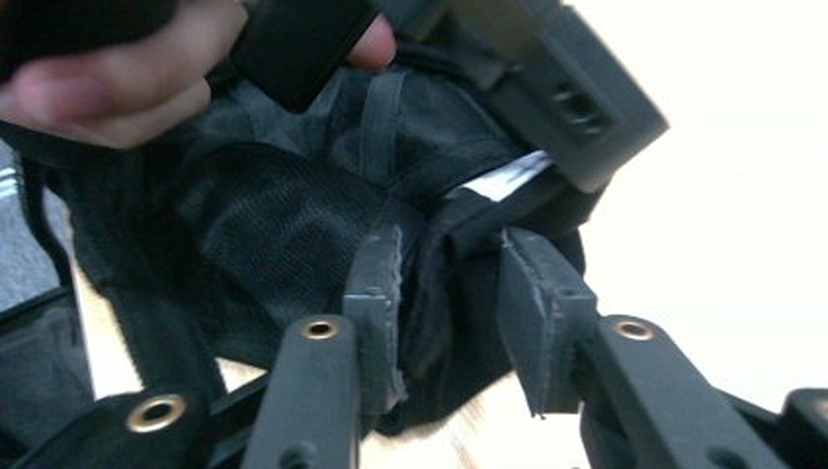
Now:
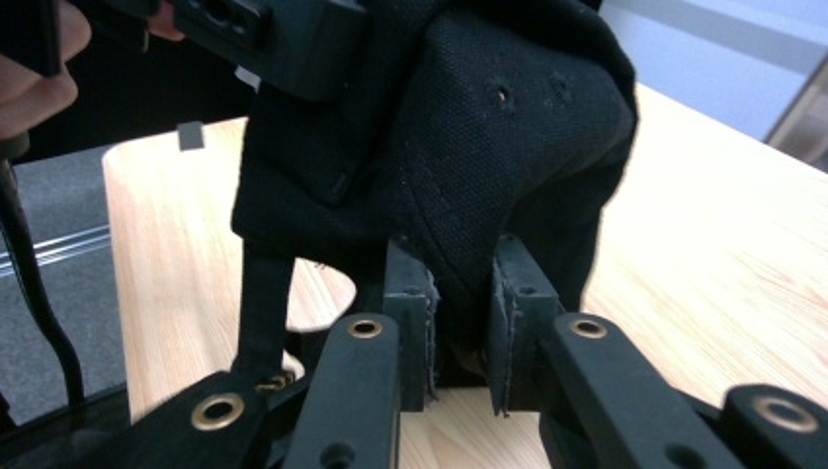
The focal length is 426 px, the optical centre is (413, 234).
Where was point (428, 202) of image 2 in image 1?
moved
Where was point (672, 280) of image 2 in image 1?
[755, 80]
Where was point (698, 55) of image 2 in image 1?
out of view
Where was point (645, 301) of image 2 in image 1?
[721, 104]
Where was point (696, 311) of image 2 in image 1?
[789, 111]
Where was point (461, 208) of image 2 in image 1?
moved
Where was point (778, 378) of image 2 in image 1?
out of view
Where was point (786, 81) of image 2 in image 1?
out of view
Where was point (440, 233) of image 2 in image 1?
moved
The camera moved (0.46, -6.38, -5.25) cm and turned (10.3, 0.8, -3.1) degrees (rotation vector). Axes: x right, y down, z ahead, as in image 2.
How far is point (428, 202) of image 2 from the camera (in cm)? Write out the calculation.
Match in image 1: it moved, so can't triangulate
Depth: about 8.6 cm
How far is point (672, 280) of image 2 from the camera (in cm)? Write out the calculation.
Match in image 1: (755, 80)
Lens distortion: small
With the camera's turn undone = (755, 80) rotated by (-10.3, -0.8, 3.1) degrees = (737, 180)
Parallax in y = 180 - 280 = -100 px
Pixels from centre = 180 - 234 = -54 px
Depth = (focal length * move down - pixels from centre * move ahead) / parallax = (426 * (-6.38) - (-54) * (-5.25)) / (-100) = (-2717.88 - 283.5) / (-100) = -3001.38 / (-100) = 30.0 cm
